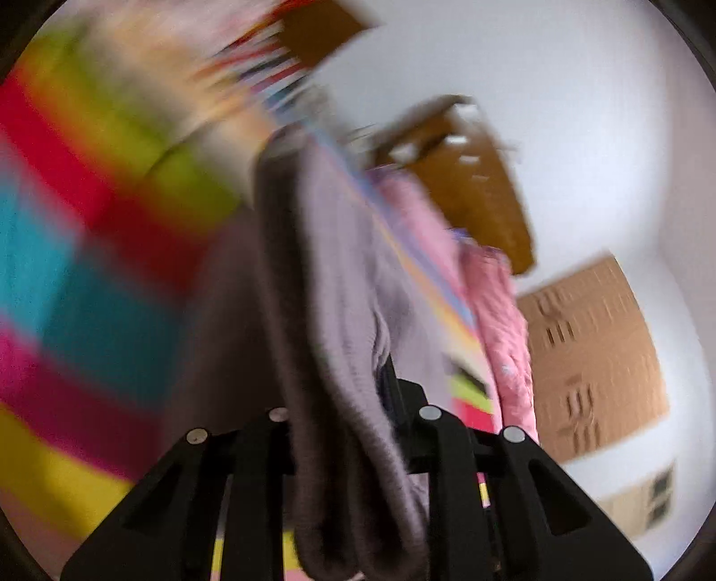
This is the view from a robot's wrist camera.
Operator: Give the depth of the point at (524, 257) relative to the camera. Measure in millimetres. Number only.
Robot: 2089
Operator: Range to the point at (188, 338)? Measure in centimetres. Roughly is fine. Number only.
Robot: 13
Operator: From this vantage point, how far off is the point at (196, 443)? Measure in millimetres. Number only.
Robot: 62
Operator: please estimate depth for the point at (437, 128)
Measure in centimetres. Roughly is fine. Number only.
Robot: 130
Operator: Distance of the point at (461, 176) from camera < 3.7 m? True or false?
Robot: True.
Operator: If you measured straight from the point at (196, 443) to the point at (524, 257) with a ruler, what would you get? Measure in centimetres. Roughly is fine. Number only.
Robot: 256
